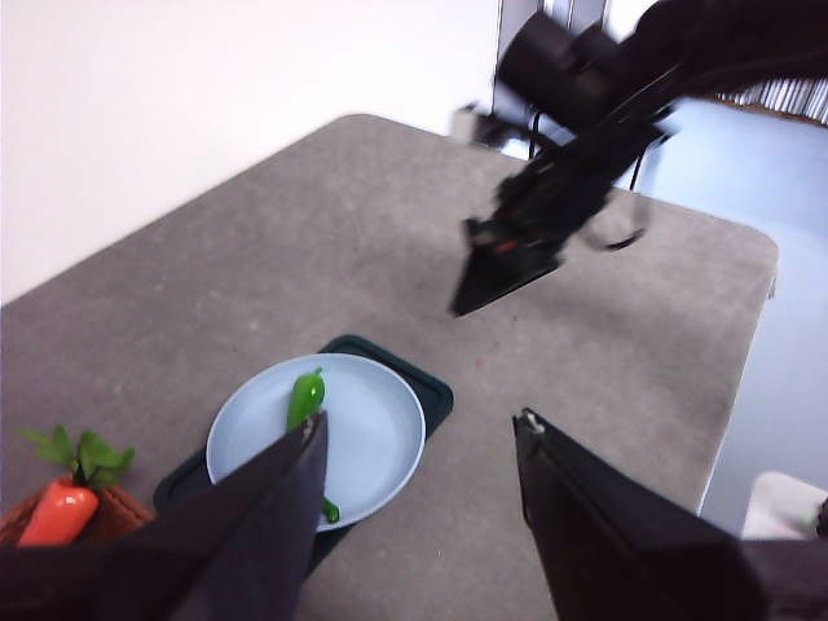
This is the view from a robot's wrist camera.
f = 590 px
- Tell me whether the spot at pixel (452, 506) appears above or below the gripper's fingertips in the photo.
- Below.
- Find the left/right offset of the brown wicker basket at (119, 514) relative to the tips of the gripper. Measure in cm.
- 23.7 centimeters to the left.
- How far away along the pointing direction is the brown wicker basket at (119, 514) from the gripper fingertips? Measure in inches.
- 10.3 inches.
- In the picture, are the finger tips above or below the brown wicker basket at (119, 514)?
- Above.
